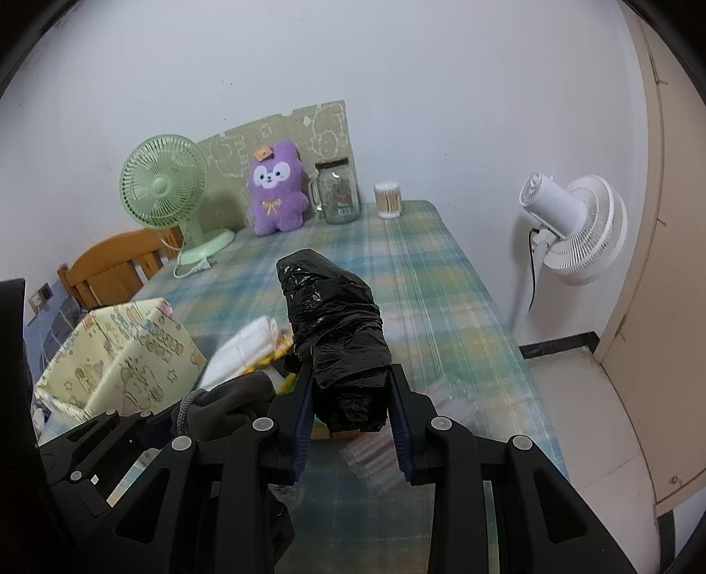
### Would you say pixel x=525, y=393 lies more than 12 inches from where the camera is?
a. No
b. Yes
a

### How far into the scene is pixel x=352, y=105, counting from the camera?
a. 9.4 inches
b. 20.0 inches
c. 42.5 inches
b

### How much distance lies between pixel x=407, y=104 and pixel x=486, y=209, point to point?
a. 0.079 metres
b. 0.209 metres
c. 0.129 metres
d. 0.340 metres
d

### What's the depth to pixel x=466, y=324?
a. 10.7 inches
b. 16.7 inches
a

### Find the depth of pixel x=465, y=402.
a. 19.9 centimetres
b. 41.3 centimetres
a

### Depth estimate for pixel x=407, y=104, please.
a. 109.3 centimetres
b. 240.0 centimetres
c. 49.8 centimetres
c

